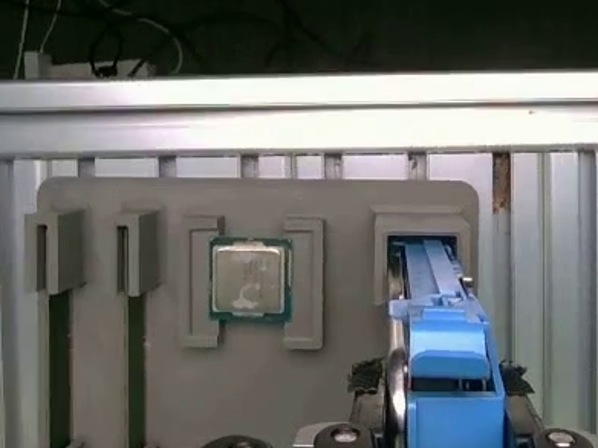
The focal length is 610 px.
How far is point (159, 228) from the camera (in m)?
0.276
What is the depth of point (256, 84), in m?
0.286
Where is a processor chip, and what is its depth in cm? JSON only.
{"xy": [251, 280], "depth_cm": 26.7}
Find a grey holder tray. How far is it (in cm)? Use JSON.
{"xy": [103, 210], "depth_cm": 27.7}
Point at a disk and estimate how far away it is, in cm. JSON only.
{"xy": [445, 344], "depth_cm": 13.6}
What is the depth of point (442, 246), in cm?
24.0
